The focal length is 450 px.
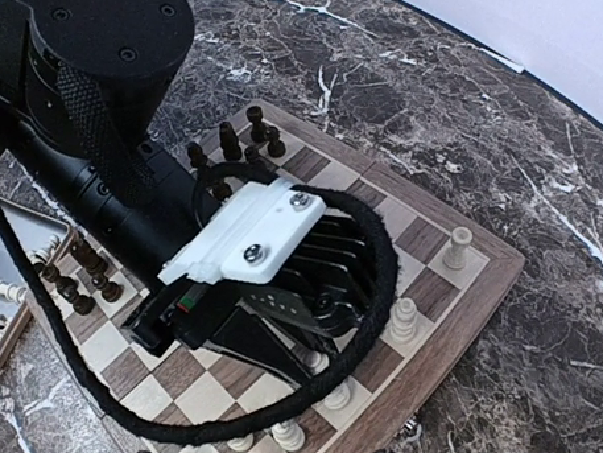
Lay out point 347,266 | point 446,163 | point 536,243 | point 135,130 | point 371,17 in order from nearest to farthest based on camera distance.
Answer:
point 347,266 → point 135,130 → point 536,243 → point 446,163 → point 371,17

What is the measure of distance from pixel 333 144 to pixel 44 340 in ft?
0.990

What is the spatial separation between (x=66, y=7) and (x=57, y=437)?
1.013 ft

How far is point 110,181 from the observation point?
0.553 feet

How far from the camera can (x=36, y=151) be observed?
18.2 centimetres

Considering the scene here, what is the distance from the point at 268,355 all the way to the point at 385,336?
103 millimetres

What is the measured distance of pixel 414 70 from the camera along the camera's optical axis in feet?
1.529

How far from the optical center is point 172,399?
0.898ft

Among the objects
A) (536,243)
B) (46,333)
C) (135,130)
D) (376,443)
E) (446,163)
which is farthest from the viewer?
(446,163)

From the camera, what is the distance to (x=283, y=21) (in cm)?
55.1

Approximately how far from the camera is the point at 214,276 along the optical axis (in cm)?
14.7

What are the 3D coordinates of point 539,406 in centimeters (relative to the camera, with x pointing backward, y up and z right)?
(-26.8, -12.1, 16.7)

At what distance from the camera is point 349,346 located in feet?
0.406

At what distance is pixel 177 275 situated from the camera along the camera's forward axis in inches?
6.89

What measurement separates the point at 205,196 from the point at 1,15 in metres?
0.117

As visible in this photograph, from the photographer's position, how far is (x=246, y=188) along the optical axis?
0.175m

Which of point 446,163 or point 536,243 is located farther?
point 446,163

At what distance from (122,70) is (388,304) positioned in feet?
0.351

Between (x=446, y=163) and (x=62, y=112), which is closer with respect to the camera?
(x=62, y=112)

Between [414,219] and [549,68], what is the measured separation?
0.292 metres

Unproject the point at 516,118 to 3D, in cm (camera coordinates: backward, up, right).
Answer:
(-41.3, 10.9, 21.7)

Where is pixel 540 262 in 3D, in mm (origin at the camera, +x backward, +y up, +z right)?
(-327, -27, 191)

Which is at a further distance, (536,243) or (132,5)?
(536,243)
